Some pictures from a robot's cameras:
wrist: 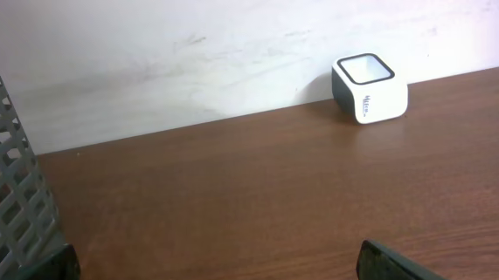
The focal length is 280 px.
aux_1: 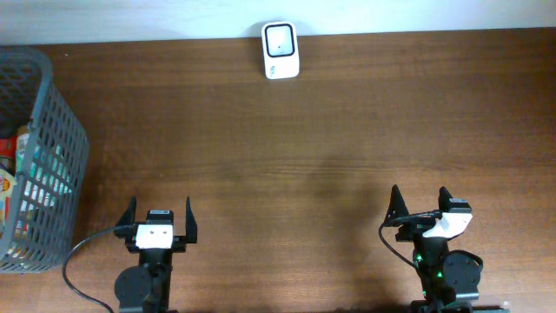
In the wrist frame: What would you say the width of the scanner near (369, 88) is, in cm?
Looks like 13cm.
